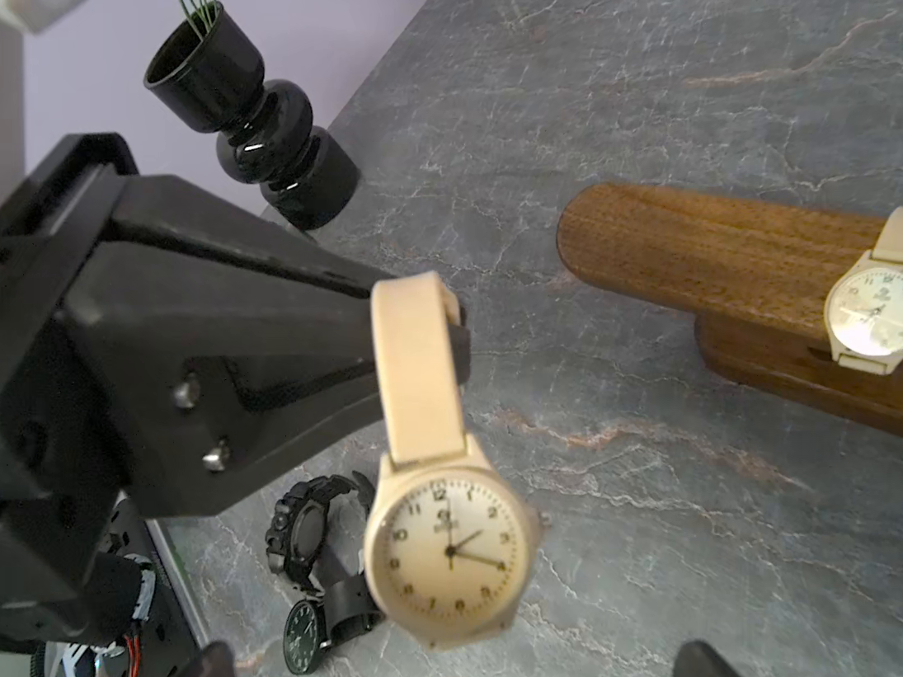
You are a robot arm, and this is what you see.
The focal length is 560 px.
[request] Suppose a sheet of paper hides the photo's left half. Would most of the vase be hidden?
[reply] yes
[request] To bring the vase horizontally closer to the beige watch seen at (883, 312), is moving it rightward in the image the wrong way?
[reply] no
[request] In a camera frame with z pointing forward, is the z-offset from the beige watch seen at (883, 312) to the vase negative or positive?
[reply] positive
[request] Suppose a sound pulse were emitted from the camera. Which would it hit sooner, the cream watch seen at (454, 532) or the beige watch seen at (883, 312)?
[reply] the cream watch
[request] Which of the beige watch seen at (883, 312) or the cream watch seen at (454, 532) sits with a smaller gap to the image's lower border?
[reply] the cream watch
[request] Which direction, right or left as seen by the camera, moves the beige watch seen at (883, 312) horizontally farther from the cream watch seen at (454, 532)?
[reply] right
